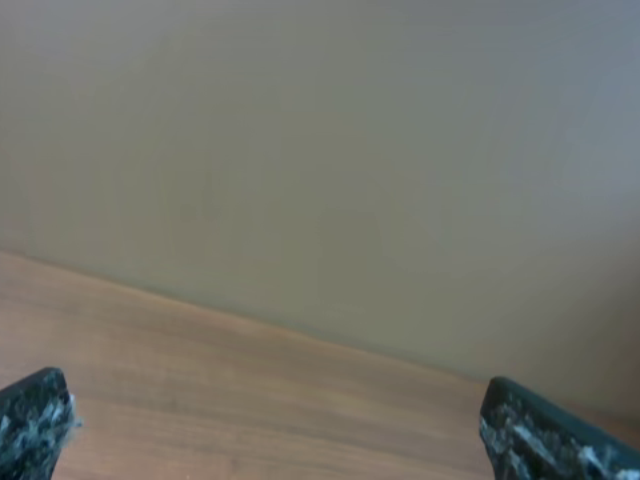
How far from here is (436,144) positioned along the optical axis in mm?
648

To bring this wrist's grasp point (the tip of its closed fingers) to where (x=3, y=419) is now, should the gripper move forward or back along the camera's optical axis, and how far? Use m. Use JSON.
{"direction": "back", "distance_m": 0.027}

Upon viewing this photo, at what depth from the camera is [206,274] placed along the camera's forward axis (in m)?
0.640

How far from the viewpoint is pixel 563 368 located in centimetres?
82.9

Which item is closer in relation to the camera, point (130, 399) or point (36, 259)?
point (130, 399)

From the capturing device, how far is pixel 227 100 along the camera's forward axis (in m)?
0.571

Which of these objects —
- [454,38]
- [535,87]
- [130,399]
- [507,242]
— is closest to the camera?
[130,399]

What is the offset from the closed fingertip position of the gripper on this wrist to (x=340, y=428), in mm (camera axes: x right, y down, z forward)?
(32, 182, 403)

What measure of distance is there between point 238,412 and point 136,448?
0.388 feet

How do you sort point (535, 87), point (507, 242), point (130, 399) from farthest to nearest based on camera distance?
1. point (507, 242)
2. point (535, 87)
3. point (130, 399)

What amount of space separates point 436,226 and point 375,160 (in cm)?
14.7

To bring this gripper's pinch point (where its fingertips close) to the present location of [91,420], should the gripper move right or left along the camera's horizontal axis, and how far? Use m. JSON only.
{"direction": "left", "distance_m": 0.192}

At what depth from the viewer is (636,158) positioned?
71.7 centimetres

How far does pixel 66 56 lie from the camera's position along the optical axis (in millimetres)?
515

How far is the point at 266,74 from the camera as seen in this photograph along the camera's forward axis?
22.48 inches

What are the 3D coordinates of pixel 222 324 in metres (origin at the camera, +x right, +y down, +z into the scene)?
(-0.142, 0.122, 0.613)

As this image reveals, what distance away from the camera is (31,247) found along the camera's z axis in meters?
0.576

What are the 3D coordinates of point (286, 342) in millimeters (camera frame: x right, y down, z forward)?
(-52, 150, 637)

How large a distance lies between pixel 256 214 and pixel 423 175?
0.833 feet

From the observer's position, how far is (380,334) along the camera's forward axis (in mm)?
731

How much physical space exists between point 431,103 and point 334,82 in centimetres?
14.4

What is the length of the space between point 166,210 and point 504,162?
507mm

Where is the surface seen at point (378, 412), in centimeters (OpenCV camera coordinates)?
(7.3, 22.1, 55.9)

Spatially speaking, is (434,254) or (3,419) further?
(434,254)

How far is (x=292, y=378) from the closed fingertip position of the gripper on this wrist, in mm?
483

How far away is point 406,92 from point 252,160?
234 mm

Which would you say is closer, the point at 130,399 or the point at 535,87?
the point at 130,399
